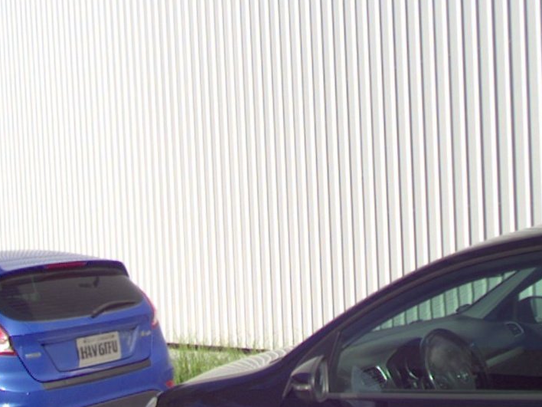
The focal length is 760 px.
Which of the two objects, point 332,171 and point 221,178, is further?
point 221,178

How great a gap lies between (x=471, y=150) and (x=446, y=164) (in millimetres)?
260

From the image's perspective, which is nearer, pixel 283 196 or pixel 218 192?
pixel 283 196

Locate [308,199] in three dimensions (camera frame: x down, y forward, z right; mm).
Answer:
(-29, 8492, 405)

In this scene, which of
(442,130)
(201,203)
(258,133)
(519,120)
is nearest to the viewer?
(519,120)

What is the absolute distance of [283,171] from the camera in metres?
8.70

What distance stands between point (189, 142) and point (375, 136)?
2.78m

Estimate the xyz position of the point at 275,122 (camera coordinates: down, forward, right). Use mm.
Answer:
(-895, 8858, 40)

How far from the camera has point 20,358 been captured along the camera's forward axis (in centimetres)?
432

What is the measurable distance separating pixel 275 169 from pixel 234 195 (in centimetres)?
70

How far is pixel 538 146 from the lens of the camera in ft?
22.2

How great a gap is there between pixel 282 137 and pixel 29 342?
489cm

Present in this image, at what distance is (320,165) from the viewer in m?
8.37

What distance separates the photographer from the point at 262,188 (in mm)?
8888

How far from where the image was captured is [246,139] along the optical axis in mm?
9123

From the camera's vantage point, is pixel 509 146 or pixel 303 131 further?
pixel 303 131

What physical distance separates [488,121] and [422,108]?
703 mm

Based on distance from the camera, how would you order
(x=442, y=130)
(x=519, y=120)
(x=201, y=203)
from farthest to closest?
(x=201, y=203), (x=442, y=130), (x=519, y=120)

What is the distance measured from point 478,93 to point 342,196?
1762 millimetres

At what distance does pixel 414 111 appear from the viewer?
7.61 meters

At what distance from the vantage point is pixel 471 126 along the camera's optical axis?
7.27m

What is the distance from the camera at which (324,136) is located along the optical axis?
8341 mm

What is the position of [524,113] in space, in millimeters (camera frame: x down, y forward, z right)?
(-758, 6872, 2208)
